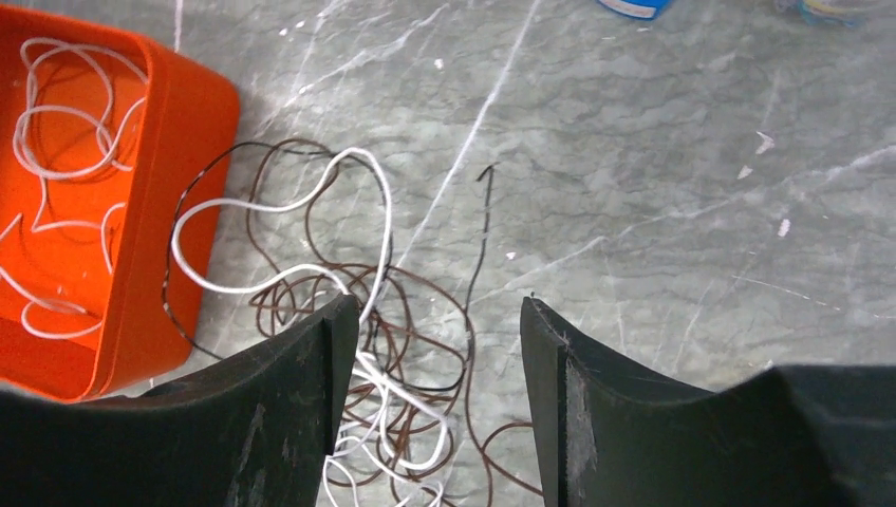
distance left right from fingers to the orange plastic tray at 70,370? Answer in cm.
left: 20.8 cm
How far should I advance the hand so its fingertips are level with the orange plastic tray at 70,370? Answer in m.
0.029 m
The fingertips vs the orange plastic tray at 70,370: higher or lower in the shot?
higher
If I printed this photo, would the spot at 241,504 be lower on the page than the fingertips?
yes
